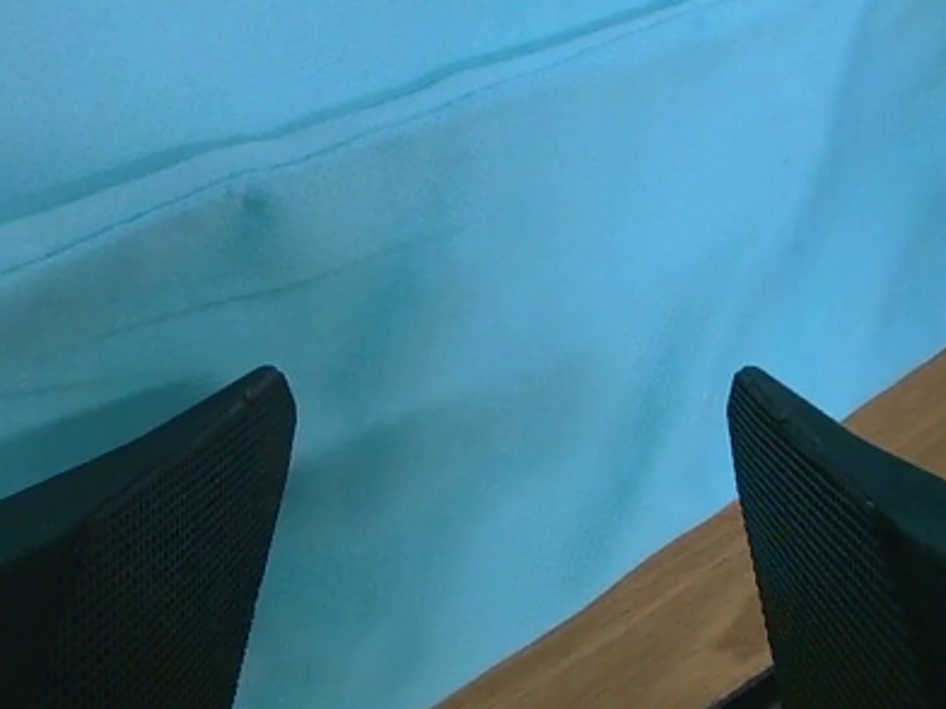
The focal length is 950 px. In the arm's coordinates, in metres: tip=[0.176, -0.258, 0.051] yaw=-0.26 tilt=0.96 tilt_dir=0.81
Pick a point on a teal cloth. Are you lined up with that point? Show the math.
Teal cloth: at (534, 59)
Where the gripper would land if lowered vertically: (392, 358)
Gap right in the image ≈ 0.032 m
Gap up in the image ≈ 0.059 m
Image right, in the arm's axes = (cos(yaw), sin(yaw)) = (cos(-0.26), sin(-0.26)) = (0.966, -0.257)
Image up, in the arm's axes = (-sin(yaw), cos(yaw)) = (0.257, 0.966)
Move = gap right * image right + gap up * image up = 0.032 * (0.966, -0.257) + 0.059 * (0.257, 0.966) = (0.046, 0.049) m
Goal = tip + move = (0.176, -0.258) + (0.046, 0.049) = (0.222, -0.209) m
Length of the move = sqrt(0.046^2 + 0.049^2) = 0.067 m
Lined up (within 0.02 m)? 0.067 >= 0.02, so no
